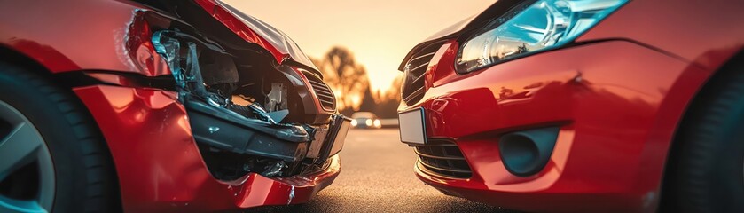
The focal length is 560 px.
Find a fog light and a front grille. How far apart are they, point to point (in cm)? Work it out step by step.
Fog light: at (528, 150), depth ≈ 147.9 cm
Front grille: at (417, 74), depth ≈ 208.5 cm
Gap in the image plane ≈ 33.7 cm
Depth gap = 208.5 - 147.9 = 60.6 cm
Total distance = √(gap in the image plane² + depth gap²) = √(33.7² + 60.6²) = 69.3 cm
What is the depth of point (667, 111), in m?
1.347
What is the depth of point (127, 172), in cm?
147.3
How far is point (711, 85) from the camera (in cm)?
137.9
